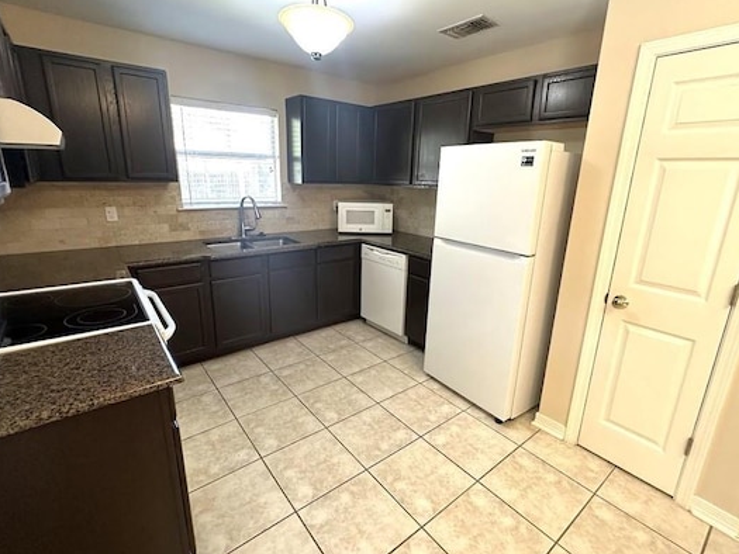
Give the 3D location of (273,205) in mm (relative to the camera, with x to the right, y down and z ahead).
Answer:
(-964, -726, 3698)

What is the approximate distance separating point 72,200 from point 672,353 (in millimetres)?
3922

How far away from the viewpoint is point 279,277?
3.24 metres

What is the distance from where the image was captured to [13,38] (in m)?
2.42

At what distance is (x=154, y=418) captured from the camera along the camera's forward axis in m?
1.14

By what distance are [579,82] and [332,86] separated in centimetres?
245

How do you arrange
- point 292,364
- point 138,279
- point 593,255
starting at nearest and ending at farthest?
1. point 593,255
2. point 138,279
3. point 292,364

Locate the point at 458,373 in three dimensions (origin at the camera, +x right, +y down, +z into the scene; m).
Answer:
(0.64, 0.68, 2.55)

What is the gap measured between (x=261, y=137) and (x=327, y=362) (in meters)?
2.26

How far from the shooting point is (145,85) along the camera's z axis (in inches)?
104

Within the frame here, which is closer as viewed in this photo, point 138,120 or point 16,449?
point 16,449

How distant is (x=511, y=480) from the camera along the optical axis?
6.23 feet

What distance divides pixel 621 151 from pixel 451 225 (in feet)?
3.31

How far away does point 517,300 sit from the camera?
6.91 ft

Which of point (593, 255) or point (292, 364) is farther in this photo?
point (292, 364)

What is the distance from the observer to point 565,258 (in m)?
2.07

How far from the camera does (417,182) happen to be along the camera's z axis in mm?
3471

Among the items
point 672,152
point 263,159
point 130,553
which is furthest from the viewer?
point 263,159

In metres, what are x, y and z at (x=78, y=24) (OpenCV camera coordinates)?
(-2.04, -1.78, 2.58)

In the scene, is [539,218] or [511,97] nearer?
[539,218]

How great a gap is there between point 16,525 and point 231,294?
209 cm

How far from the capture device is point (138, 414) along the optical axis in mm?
1110

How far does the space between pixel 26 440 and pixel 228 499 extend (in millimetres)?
1068
